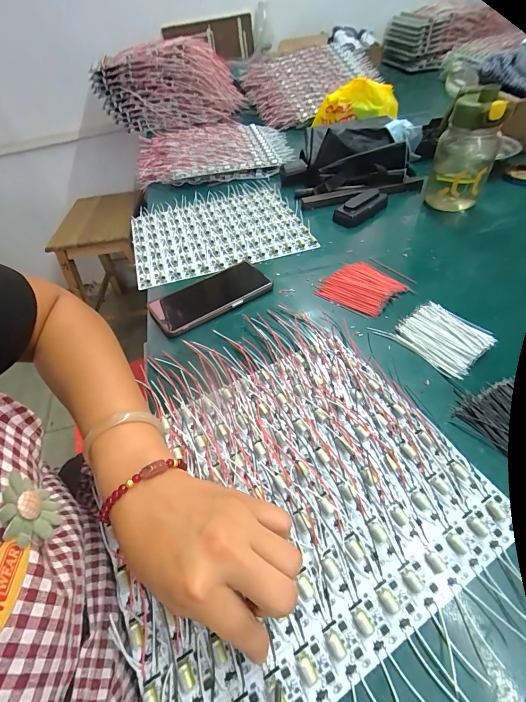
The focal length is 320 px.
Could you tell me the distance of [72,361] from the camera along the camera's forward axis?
0.283m

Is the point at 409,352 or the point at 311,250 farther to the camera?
the point at 311,250

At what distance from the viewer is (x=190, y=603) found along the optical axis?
6.70 inches

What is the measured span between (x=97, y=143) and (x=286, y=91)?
2.235ft

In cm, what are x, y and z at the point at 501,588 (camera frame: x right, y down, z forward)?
(16.5, 16.4, 22.0)

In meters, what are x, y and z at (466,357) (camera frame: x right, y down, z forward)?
(0.217, 0.007, 0.340)

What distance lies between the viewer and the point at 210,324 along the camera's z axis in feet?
1.354

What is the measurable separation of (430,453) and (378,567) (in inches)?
4.17

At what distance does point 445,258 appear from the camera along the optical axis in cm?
51.0

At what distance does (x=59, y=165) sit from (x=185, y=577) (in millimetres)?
1494

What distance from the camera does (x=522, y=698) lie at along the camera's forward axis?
0.608 ft

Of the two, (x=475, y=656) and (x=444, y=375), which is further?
(x=444, y=375)

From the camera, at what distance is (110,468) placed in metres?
0.238

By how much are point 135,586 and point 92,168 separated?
1.377m

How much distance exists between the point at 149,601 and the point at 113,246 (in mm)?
1107

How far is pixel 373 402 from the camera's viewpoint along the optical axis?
321 millimetres

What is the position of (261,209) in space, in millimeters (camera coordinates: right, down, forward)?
(-3, -267, 609)

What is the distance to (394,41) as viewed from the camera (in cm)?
87.3

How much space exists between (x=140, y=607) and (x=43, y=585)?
0.291ft

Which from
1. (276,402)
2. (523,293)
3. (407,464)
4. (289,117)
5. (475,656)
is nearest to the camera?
(475,656)

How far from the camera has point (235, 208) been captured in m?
0.624

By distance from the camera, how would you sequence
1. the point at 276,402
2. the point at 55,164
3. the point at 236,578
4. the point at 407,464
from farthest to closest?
the point at 55,164 > the point at 276,402 > the point at 407,464 > the point at 236,578
